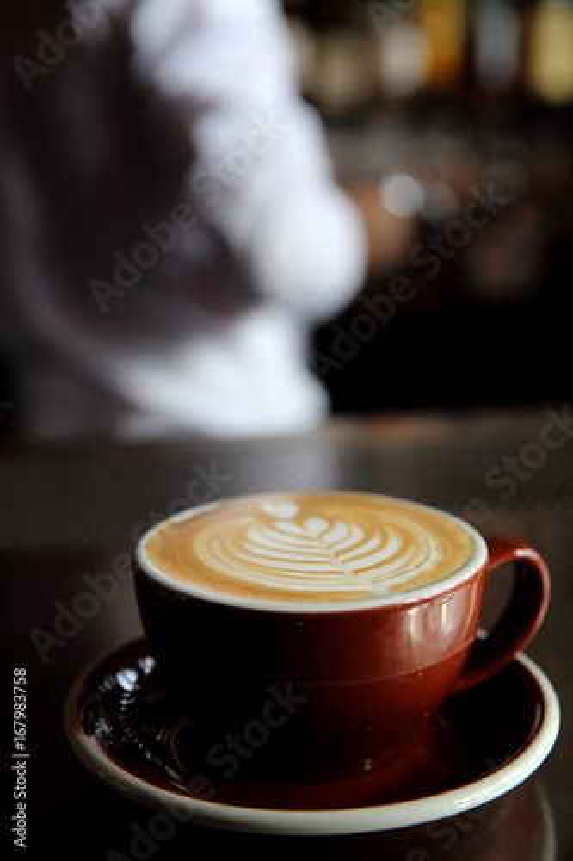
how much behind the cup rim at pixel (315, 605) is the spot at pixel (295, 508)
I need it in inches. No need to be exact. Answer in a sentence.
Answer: How much farther the spot at pixel (295, 508) is than the cup rim at pixel (315, 605) from the camera: 3 inches.
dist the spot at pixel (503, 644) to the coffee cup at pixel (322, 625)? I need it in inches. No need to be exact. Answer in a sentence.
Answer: The direct distance between the spot at pixel (503, 644) and the coffee cup at pixel (322, 625) works out to 3 inches.
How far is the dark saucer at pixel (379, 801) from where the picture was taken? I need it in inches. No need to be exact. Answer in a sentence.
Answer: Looking through the camera, the dark saucer at pixel (379, 801) is about 17 inches away.
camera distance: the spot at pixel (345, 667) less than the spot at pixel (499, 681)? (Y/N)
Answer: Y
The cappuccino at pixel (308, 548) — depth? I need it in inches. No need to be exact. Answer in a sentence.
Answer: The cappuccino at pixel (308, 548) appears at a camera distance of 19 inches.
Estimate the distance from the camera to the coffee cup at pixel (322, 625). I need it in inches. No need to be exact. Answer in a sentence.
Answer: Seen from the camera, the coffee cup at pixel (322, 625) lies at a depth of 17 inches.
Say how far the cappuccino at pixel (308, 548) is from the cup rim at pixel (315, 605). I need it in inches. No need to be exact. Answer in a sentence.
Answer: The cup rim at pixel (315, 605) lies at a distance from the cappuccino at pixel (308, 548) of about 2 inches.
